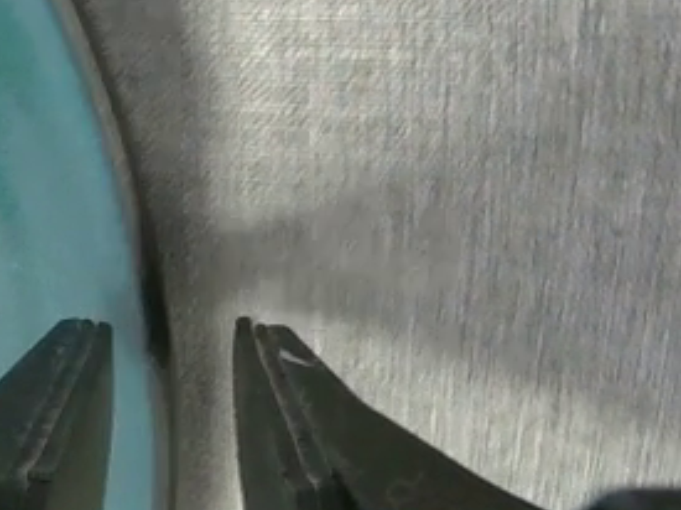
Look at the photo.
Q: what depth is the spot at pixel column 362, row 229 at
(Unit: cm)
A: about 15.1 cm
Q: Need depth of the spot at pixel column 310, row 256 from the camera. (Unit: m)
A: about 0.156 m
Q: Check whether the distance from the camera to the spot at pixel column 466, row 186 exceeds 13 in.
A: nope
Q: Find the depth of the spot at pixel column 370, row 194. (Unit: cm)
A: about 14.8 cm
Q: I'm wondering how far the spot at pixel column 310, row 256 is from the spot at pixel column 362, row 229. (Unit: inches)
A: about 0.4 in
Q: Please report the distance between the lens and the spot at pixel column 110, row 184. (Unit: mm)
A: about 153 mm
